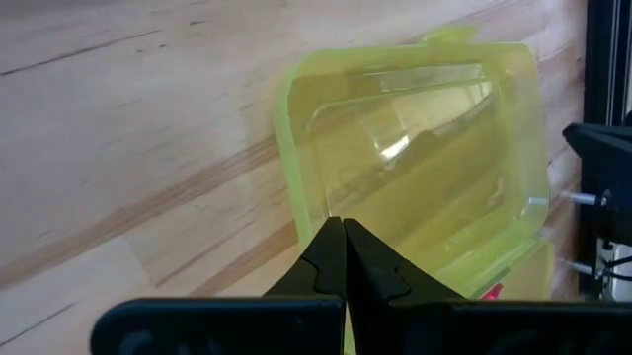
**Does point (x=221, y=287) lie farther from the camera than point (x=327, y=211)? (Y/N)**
N

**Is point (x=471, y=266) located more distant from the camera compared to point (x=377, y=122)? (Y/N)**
Y

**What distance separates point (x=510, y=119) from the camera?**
approx. 26.1 centimetres

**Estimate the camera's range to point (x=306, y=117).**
approx. 14.6 centimetres

